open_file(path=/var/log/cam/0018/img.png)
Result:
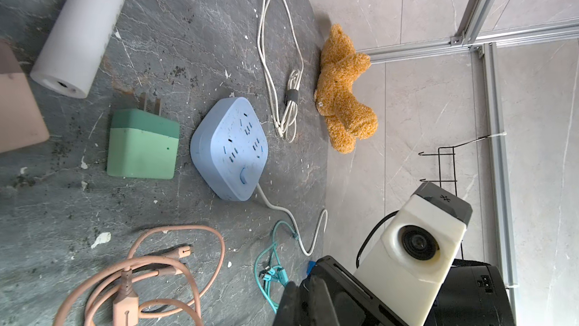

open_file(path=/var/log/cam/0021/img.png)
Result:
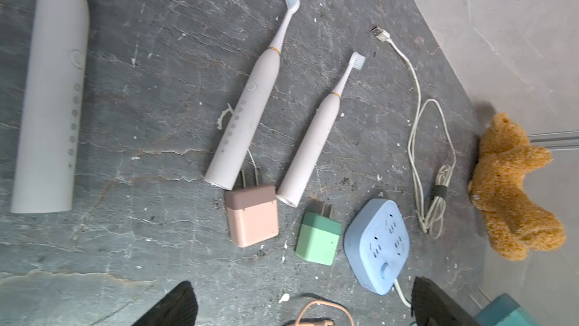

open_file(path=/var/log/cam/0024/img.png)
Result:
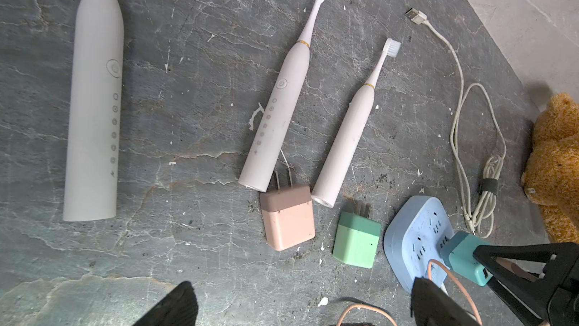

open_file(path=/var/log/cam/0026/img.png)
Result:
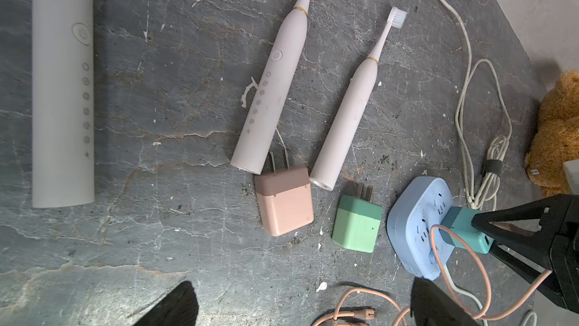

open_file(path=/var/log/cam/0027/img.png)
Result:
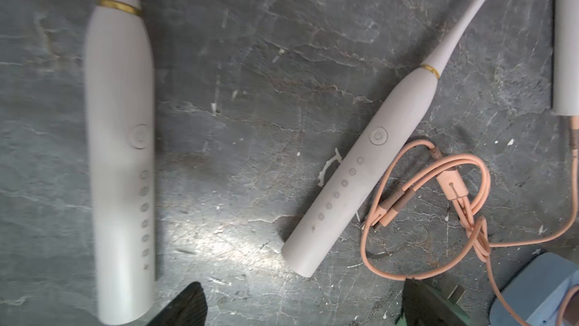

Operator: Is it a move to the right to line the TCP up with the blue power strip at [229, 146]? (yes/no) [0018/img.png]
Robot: no
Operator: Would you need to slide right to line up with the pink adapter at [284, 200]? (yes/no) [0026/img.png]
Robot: no
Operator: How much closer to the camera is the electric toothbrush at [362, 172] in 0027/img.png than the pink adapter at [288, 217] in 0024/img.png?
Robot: 62 mm
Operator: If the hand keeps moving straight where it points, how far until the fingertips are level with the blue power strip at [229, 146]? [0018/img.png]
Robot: about 174 mm
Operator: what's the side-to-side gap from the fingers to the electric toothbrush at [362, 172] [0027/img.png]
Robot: right: 33 mm
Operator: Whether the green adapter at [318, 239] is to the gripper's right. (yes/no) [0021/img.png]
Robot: yes
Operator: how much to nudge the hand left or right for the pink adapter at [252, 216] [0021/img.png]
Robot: left: 46 mm
